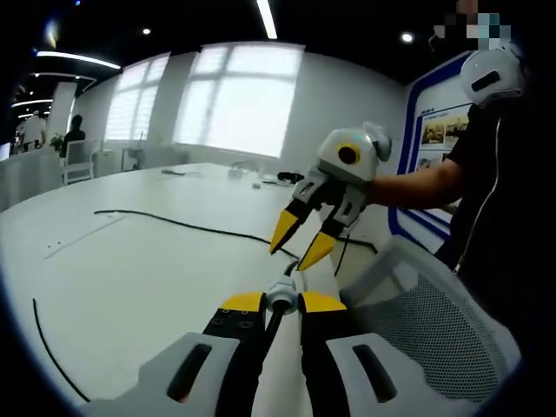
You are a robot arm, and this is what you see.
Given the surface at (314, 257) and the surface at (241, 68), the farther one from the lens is the surface at (241, 68).
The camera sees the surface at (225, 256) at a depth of 0.37 meters.
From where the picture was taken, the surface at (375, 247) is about 2.34 meters away.
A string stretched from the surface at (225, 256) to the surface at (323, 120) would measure 2.26 meters.
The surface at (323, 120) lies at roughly 2.12 meters from the camera.
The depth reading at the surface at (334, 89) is 1.99 meters.
